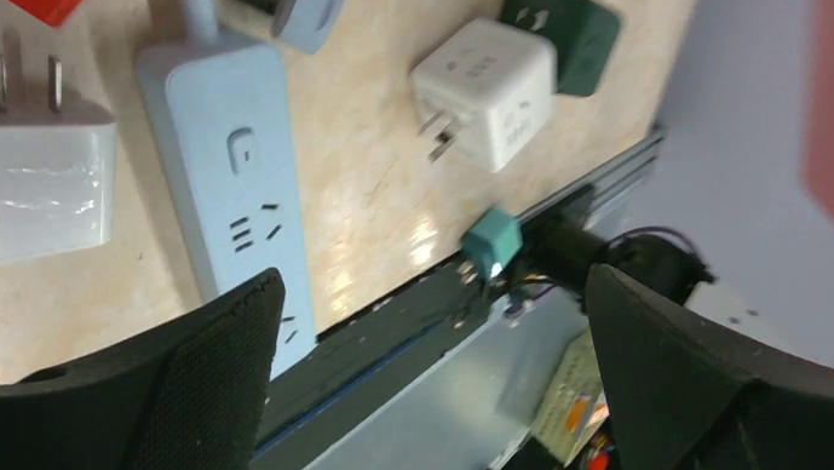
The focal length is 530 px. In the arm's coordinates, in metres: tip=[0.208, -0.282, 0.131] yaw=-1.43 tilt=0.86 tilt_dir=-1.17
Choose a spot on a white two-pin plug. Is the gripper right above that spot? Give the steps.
White two-pin plug: at (19, 179)
Spot straight below the gripper: (255, 157)
Offset right in the image ≈ -0.068 m
Offset up in the image ≈ 0.024 m (as if seen from straight overhead; perspective puts the point's pixel below the landing spot)
Image right, in the arm's axes = (cos(yaw), sin(yaw)) = (cos(-1.43), sin(-1.43)) = (0.140, -0.990)
Image up, in the arm's axes = (-sin(yaw), cos(yaw)) = (0.990, 0.140)
Move = offset right * image right + offset up * image up = -0.068 * (0.140, -0.990) + 0.024 * (0.990, 0.140) = (0.014, 0.071) m
Target = tip + move = (0.208, -0.282) + (0.014, 0.071) = (0.222, -0.211) m
Distance to move = sqrt(0.014^2 + 0.071^2) = 0.072 m
Lined up (within 0.02 m)? 0.072 >= 0.02, so no
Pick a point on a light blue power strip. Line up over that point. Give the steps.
Light blue power strip: at (234, 179)
Spot straight below the gripper: (255, 157)
Offset right in the image ≈ -0.009 m
Offset up in the image ≈ -0.007 m
Image right, in the arm's axes = (cos(yaw), sin(yaw)) = (cos(-1.43), sin(-1.43)) = (0.140, -0.990)
Image up, in the arm's axes = (-sin(yaw), cos(yaw)) = (0.990, 0.140)
Move = offset right * image right + offset up * image up = -0.009 * (0.140, -0.990) + (-0.007) * (0.990, 0.140) = (-0.008, 0.008) m
Target = tip + move = (0.208, -0.282) + (-0.008, 0.008) = (0.200, -0.274) m
Distance to move = sqrt((-0.008)^2 + 0.008^2) = 0.011 m
Lined up to begin with (within 0.02 m)? 0.011 < 0.02, so yes
